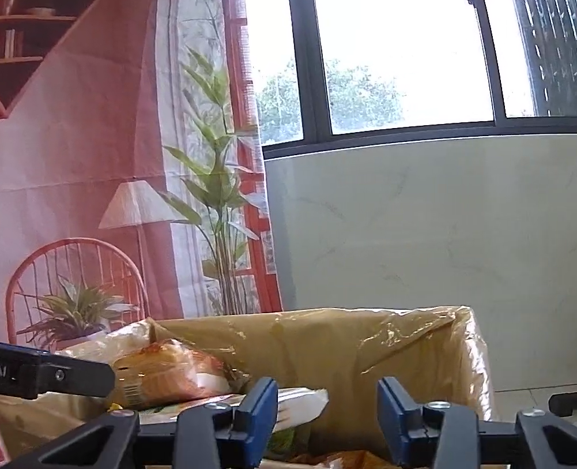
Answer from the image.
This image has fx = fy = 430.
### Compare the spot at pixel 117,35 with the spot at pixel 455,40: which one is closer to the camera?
spot at pixel 117,35

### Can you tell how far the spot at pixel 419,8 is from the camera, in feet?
5.2

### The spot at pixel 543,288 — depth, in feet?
4.5

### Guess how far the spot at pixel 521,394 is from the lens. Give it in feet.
4.6

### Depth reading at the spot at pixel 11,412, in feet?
0.7

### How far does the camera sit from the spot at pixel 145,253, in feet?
3.8

